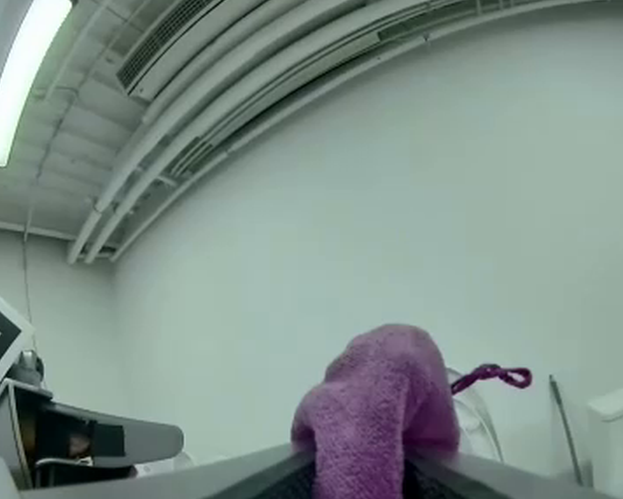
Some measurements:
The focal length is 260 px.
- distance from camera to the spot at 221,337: 65.6 in
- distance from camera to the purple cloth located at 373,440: 2.9 in
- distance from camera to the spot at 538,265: 33.6 in
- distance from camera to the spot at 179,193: 85.5 in
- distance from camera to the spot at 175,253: 84.8 in
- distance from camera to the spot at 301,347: 52.4 in
